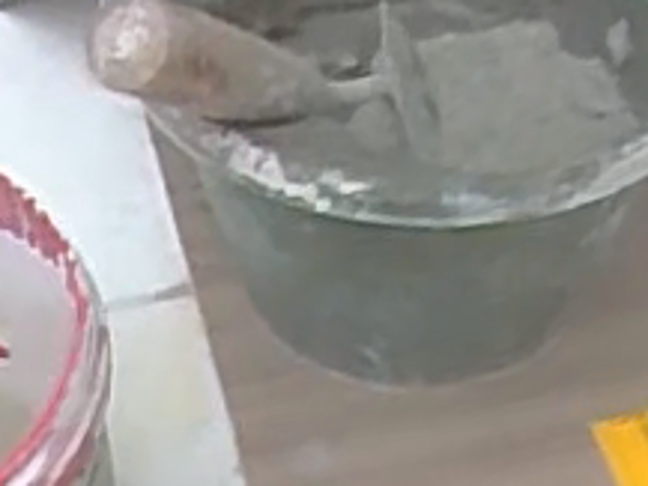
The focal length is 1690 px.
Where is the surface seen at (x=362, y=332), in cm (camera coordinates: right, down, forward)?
(1.5, 3.5, 66.8)

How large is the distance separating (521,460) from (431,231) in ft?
0.523

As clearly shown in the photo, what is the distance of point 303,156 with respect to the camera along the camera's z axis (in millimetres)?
607

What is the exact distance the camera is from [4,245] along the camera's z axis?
23.23 inches

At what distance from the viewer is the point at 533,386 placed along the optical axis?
0.725 metres

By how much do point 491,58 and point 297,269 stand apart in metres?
0.164

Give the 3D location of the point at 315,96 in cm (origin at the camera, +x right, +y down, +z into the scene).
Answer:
(-0.3, -5.2, 61.0)

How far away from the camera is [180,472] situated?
691mm

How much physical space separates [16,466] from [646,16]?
1.256 ft

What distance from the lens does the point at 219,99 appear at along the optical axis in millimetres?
577

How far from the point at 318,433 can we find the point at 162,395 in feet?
0.224

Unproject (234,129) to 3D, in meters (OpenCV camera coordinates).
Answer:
(-0.031, -0.040, 0.595)

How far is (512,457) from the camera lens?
70.4 centimetres

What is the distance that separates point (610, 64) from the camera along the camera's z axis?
0.739 meters

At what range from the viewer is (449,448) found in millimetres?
711

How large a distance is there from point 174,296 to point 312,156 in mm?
173

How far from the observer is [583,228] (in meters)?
0.625
